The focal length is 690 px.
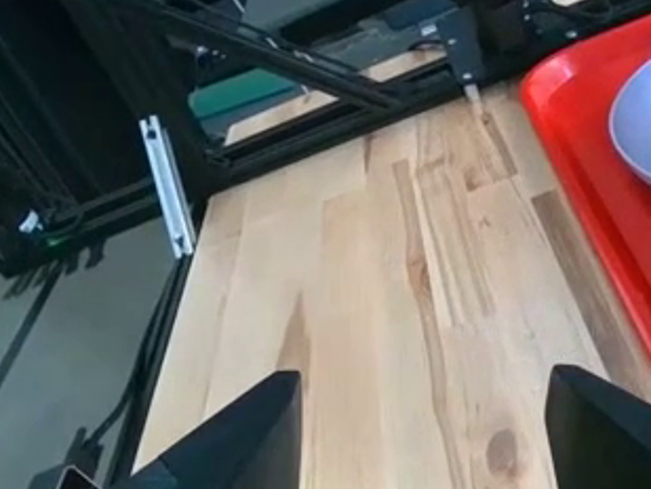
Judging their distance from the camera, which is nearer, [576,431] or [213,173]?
[576,431]

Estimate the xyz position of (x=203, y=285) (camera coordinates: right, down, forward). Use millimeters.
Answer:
(-112, 39, 639)

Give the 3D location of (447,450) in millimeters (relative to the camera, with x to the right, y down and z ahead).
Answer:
(68, 113, 369)

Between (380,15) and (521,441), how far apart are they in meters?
0.840

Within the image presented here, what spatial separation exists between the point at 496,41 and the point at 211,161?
335 mm

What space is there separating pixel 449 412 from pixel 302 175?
400mm

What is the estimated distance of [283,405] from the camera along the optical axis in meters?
0.088

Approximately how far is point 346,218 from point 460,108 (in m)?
0.183

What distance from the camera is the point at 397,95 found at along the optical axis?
2.422 feet

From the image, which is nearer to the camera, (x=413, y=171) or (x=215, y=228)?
(x=413, y=171)

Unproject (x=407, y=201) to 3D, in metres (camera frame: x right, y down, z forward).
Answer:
(0.073, -0.037, 0.600)

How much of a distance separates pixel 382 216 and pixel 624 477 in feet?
1.729

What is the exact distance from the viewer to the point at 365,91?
29.07 inches

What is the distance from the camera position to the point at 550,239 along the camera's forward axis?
0.477 m

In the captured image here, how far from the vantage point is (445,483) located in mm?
353

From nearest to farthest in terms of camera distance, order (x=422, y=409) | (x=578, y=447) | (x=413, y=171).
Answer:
1. (x=578, y=447)
2. (x=422, y=409)
3. (x=413, y=171)

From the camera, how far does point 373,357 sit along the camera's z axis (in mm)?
456

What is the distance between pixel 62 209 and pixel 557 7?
632 mm

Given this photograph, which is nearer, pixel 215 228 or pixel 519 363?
pixel 519 363

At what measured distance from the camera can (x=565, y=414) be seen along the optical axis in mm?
95

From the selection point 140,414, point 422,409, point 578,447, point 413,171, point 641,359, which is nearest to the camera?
point 578,447

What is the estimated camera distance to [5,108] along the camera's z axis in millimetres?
3183

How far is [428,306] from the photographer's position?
0.475 metres
